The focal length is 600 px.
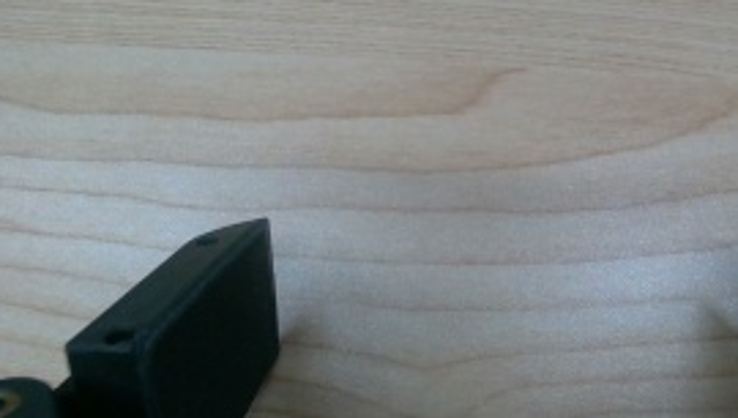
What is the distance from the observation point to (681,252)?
0.351 ft

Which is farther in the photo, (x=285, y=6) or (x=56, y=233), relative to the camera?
(x=285, y=6)

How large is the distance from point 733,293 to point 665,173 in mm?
28

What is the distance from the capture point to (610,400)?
3.80 inches

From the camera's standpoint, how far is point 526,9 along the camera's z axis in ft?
0.46

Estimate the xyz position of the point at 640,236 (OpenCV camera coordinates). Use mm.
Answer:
(53, 5, 110)

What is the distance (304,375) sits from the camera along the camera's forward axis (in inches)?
4.16

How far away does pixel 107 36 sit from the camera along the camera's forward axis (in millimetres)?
149

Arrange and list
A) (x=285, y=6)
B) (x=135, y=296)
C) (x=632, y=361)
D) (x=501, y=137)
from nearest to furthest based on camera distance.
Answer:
1. (x=135, y=296)
2. (x=632, y=361)
3. (x=501, y=137)
4. (x=285, y=6)

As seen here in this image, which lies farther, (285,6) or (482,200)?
(285,6)

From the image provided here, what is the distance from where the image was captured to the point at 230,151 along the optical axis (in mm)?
129

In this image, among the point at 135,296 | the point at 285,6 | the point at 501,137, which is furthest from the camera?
the point at 285,6

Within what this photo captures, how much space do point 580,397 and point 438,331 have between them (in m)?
0.03

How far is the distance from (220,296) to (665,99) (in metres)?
0.10

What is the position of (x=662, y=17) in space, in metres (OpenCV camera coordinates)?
(0.070, -0.046, 0.134)

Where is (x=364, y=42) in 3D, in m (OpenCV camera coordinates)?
(0.000, -0.038, 0.140)

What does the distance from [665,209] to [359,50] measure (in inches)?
2.98

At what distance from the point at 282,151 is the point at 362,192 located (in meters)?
0.02

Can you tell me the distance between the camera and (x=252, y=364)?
85 mm

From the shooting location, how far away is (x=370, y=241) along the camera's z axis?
11.6 cm

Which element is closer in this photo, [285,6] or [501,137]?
[501,137]

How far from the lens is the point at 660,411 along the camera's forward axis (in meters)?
0.10

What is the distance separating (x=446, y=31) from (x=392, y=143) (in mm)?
33
